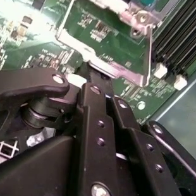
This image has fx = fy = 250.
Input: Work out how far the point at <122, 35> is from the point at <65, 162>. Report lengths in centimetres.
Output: The real-world distance between the point at <122, 35> and the point at <65, 162> is approximately 14 cm.
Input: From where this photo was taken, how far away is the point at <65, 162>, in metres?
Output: The camera sees the point at <65, 162> at a depth of 0.08 m.
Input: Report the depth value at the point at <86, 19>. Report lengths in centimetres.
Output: In camera coordinates, the point at <86, 19> has a depth of 19 cm.
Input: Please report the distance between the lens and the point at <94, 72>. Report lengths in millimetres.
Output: The z-distance from the camera to the point at <94, 72> is 155 mm.
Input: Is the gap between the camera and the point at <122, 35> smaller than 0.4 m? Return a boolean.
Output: True
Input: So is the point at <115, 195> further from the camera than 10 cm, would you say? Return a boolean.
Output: False
